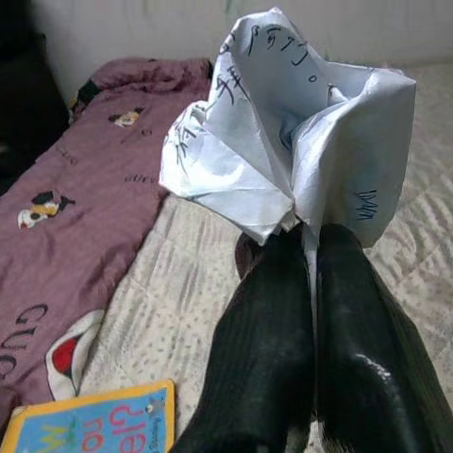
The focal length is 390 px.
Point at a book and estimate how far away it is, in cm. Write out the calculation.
Pixel: (128, 420)
Opposite edges: (11, 416), (173, 416)
Apparent size = 173 − 11 = 162 px
Actual size ≈ 19.0 cm
Distance from the camera = focal length × actual size / apparent size = 390 × 19.0 / 162 = 45.7 cm
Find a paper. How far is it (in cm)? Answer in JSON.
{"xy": [298, 137], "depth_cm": 9.3}
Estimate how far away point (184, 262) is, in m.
0.660
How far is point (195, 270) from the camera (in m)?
0.640
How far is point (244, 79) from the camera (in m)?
0.092
